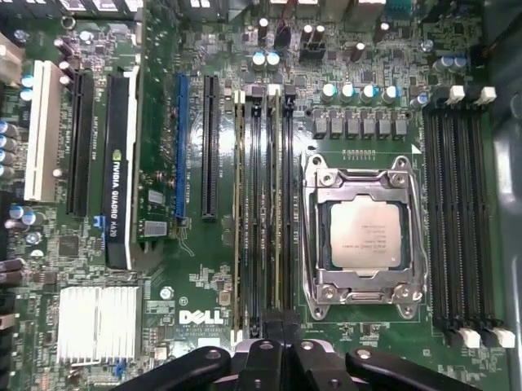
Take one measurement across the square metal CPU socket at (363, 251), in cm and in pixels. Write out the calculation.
Real span ≈ 8.2 cm
Opposite edges: (362, 169), (365, 303)
Span in pixels = √((365 - 362)² + (303 - 169)²) = 134 px
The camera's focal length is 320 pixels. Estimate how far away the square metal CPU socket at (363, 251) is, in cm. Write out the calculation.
Depth = focal length · real span / span in pixels = 320 · 8.2 / 134 = 19.6 cm
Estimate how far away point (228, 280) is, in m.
0.20
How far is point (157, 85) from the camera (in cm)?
15.5
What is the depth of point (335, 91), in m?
0.21
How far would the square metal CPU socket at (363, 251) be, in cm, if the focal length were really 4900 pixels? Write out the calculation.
Depth = focal length · real span / span in pixels = 4900 · 8.2 / 134 = 299.9 cm
